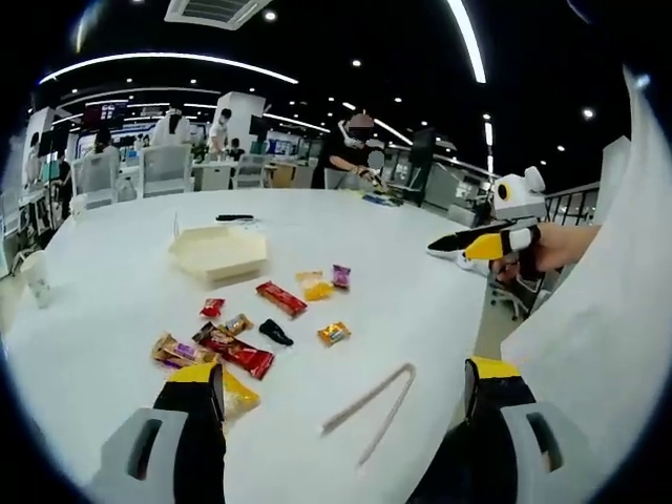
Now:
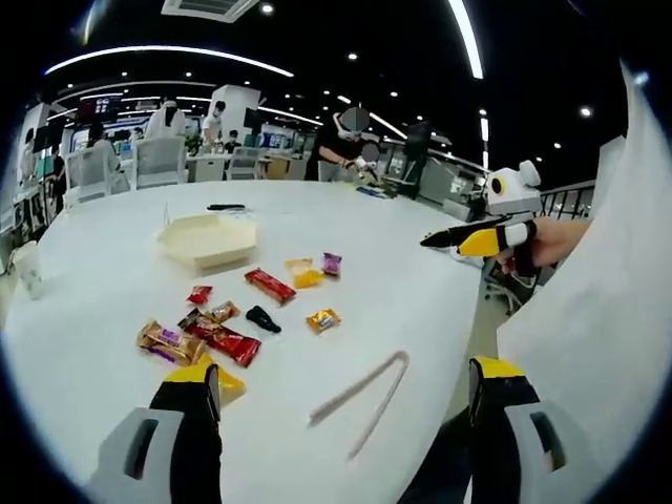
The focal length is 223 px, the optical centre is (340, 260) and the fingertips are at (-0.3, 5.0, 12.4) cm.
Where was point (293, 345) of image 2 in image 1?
[305, 358]
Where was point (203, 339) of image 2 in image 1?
[217, 352]
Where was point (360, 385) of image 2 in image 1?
[369, 396]
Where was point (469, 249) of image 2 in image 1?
[475, 253]
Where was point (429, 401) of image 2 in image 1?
[434, 409]
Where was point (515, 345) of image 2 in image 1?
[520, 351]
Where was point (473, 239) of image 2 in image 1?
[478, 244]
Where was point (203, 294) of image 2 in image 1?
[216, 307]
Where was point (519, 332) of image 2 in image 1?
[525, 340]
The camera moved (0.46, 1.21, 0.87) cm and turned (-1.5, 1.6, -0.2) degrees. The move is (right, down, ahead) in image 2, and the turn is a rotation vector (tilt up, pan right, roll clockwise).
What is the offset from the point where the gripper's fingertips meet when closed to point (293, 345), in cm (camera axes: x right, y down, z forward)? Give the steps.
Same point in image 1: (305, 358)
Lens distortion: small
Corrected for the turn = (305, 358) rotated by (1.5, -1.6, 0.2) degrees = (299, 351)
Parallax in x = 299 - 293 = 6 px, too small to triangulate
Depth by eye ≈ 23.7 cm
Right of the camera ≈ -5.3 cm
Down from the camera ≈ 9.7 cm
Offset = (right, down, depth) - fingertips = (-5.3, 9.7, 23.7) - (-0.3, 5.0, 12.4) = (-5.0, 4.7, 11.3) cm
Would the fingertips close on that exact spot? no
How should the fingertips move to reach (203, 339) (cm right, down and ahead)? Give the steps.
Same point in image 1: (217, 352)
Lens distortion: too large to triangulate
Depth by eye ≈ 19.7 cm
Right of the camera ≈ -14.8 cm
Down from the camera ≈ 8.5 cm
Offset = (right, down, depth) - fingertips = (-14.8, 8.5, 19.7) - (-0.3, 5.0, 12.4) = (-14.5, 3.5, 7.3) cm
Would the fingertips close on that exact spot? no
